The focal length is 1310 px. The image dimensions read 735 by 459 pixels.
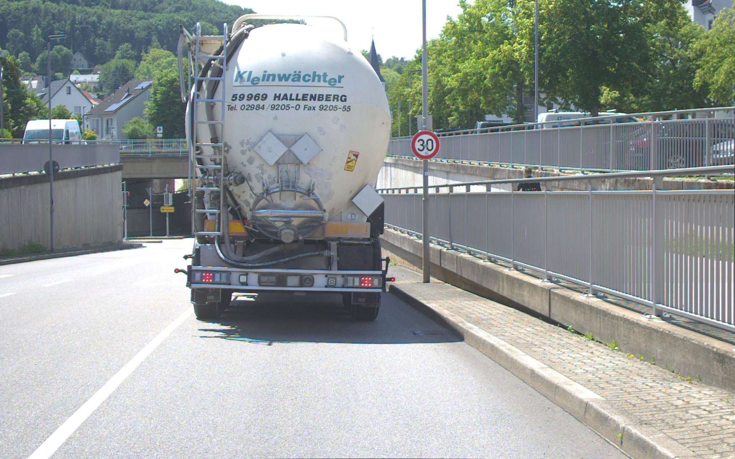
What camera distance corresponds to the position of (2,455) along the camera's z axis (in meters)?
7.80

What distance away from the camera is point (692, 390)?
962 cm

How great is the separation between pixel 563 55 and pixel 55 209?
21433mm

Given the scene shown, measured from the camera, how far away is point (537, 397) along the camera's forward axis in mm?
10557

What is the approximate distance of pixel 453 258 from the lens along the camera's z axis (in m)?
26.0

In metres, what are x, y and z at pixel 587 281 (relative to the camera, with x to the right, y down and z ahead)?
(2.48, 0.63, 14.60)

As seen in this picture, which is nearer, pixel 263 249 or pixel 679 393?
pixel 679 393

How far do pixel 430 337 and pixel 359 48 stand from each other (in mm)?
3588

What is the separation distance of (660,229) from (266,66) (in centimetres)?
564

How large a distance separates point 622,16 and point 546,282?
24088 mm

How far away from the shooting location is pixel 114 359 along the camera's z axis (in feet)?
42.2

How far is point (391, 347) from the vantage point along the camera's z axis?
14596mm

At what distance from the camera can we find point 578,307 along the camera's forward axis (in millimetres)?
14300

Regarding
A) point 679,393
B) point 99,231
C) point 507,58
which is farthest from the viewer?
point 99,231

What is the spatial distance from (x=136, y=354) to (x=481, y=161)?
3662cm

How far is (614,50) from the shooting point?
39048mm

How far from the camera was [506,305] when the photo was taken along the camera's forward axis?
770 inches

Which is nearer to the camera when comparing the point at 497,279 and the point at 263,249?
the point at 263,249

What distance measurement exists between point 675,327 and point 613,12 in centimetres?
2976

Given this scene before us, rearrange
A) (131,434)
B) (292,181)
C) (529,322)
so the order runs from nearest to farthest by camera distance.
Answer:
(131,434)
(292,181)
(529,322)

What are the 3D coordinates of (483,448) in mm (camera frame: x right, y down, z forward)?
(746, 1405, 8270)

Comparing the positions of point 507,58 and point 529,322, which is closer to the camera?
point 529,322

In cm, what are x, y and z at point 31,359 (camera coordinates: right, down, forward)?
(-321, 129, 1265)
